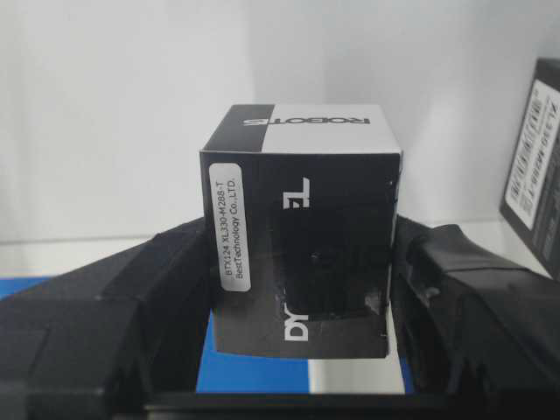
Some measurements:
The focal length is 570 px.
Of point [118, 167] and the box at [301, 227], which has the smaller depth?
The box at [301, 227].
Kindly provide the distance between point [409, 93] and the box at [301, 227].
Approximately 9.0 cm.
Is point [409, 93] nearer the camera than point [412, 390] is? Return a boolean.
False
Judging from the image, how far is point [423, 374] from point [118, 167]?
Approximately 14.2 cm.
